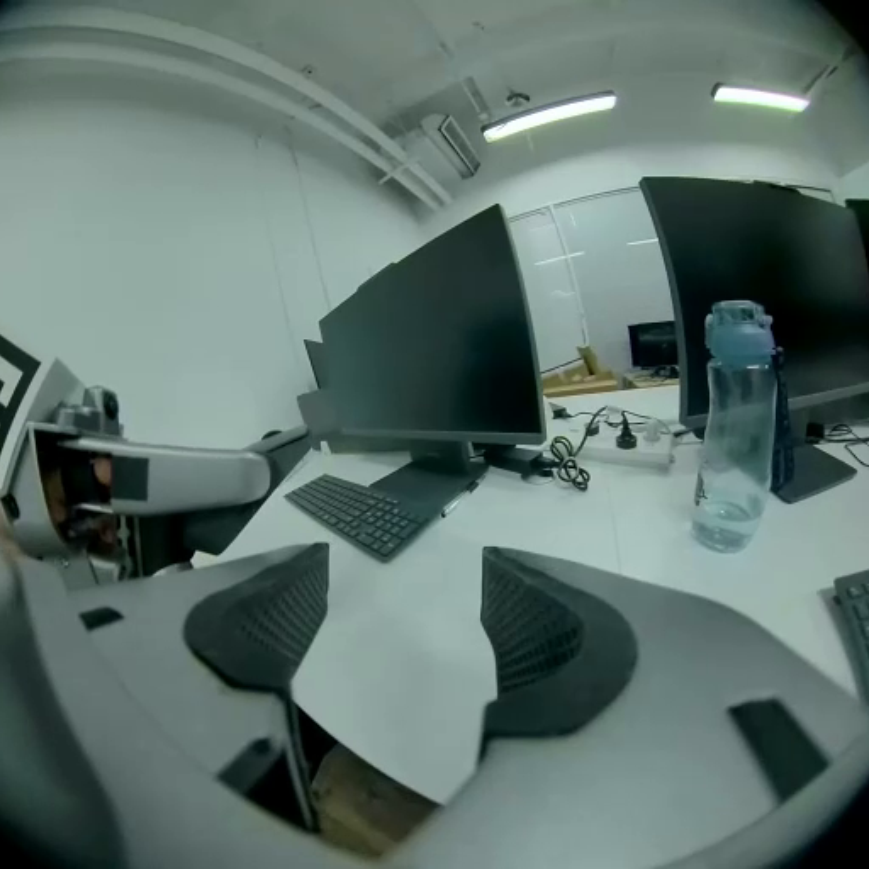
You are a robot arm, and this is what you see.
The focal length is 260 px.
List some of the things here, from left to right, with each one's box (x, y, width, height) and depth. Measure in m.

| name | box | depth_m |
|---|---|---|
| black keyboard | [285, 475, 144, 87] | 0.431 |
| black computer monitor | [304, 339, 24, 50] | 0.987 |
| black computer monitor | [321, 205, 224, 252] | 0.395 |
| cardboard box | [541, 346, 79, 51] | 2.015 |
| black power cable | [550, 428, 41, 64] | 0.400 |

